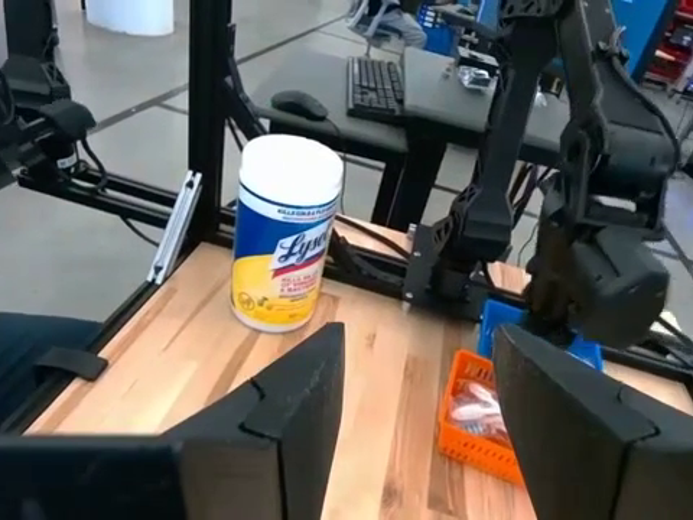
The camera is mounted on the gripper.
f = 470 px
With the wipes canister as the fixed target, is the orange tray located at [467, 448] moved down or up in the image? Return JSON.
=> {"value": "up"}
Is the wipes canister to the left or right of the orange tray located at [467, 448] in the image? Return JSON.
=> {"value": "left"}
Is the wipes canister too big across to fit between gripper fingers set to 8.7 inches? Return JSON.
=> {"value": false}
